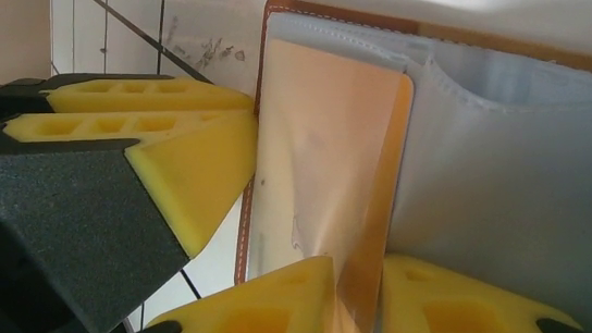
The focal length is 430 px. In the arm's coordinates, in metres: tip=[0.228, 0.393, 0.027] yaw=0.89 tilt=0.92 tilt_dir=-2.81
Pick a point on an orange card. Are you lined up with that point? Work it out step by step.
Orange card: at (327, 157)
Where the gripper would land if it went straight down: (357, 276)
Gap right in the picture ≈ -0.010 m
Gap up in the picture ≈ 0.025 m
Picture right, in the arm's axes = (cos(yaw), sin(yaw)) = (cos(0.89), sin(0.89)) = (0.629, 0.777)
Picture up, in the arm's axes = (-sin(yaw), cos(yaw)) = (-0.777, 0.629)
Move = gap right · picture right + gap up · picture up = -0.010 · (0.629, 0.777) + 0.025 · (-0.777, 0.629) = (-0.026, 0.008) m
Goal = tip + move = (0.228, 0.393) + (-0.026, 0.008) = (0.202, 0.401) m
Distance to move = √((-0.026)² + 0.008²) = 0.027 m
Lined up (within 0.02 m)? 0.027 ≥ 0.02, so no
